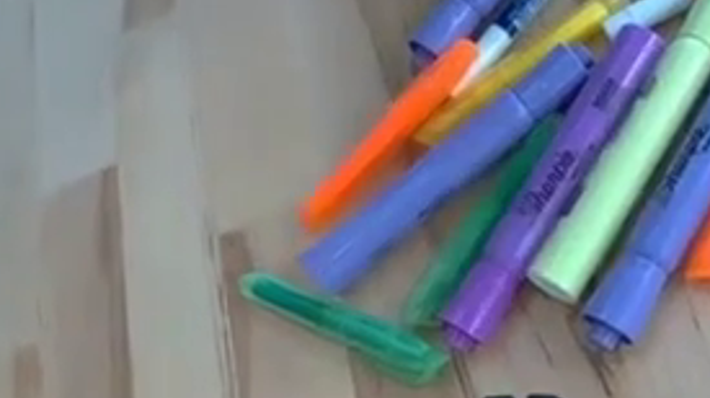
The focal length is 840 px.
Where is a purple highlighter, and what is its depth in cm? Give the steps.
Position in the image: (476, 311)
Opposite edges: (453, 348), (650, 28)
Span in the image = sqrt((650 - 453)^2 + (348 - 28)^2) = 376 px
True span: about 12.1 cm
Distance from the camera = focal length * true span / span in the image = 840 * 12.1 / 376 = 27.0 cm
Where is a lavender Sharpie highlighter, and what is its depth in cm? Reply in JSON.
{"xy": [620, 311], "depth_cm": 24.5}
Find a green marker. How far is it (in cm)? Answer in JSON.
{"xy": [584, 233], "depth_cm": 25.6}
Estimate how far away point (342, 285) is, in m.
0.290
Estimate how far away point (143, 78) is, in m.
0.372
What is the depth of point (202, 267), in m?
0.323
